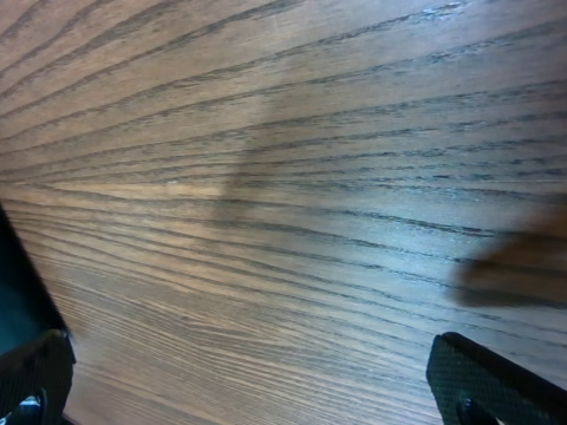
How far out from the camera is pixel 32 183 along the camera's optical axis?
18.5cm

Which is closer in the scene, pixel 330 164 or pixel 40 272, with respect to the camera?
pixel 330 164

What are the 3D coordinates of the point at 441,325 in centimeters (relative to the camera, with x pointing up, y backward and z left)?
(-3.2, -11.3, -4.4)

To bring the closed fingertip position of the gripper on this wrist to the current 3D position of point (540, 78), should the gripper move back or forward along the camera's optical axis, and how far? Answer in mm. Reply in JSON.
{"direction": "back", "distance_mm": 22}

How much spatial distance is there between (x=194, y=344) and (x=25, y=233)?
0.132 m

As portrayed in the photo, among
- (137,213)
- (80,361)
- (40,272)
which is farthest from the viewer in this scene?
(80,361)

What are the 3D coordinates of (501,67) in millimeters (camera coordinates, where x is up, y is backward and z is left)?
(27, -74, -40)

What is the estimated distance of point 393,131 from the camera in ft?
0.292

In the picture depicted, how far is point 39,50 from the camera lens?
0.422 ft

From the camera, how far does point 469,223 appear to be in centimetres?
9.3

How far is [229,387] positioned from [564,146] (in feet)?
0.597

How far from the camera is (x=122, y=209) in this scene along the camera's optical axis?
0.519 feet

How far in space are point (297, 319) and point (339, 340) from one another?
0.055 feet

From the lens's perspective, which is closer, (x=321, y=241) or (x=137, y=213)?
(x=321, y=241)

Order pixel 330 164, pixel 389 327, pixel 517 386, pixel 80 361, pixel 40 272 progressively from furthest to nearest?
pixel 80 361, pixel 40 272, pixel 389 327, pixel 330 164, pixel 517 386

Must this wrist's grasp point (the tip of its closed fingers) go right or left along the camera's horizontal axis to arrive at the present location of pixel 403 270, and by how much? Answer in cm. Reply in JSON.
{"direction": "right", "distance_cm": 4.1}

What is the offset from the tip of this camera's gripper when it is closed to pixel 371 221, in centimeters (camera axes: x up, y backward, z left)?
(3.2, -1.0, -3.2)

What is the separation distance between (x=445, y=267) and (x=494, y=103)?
0.043 meters

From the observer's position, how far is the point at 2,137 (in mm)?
174

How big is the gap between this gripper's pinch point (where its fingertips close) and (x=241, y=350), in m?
0.084

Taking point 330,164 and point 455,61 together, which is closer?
point 455,61

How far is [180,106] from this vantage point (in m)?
0.113

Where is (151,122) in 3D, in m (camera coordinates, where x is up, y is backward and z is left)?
(0.030, -0.122, 0.043)

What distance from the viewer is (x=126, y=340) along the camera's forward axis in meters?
0.237

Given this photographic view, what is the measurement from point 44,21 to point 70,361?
108mm

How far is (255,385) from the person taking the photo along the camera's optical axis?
0.185 m

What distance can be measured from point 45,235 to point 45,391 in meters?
0.162
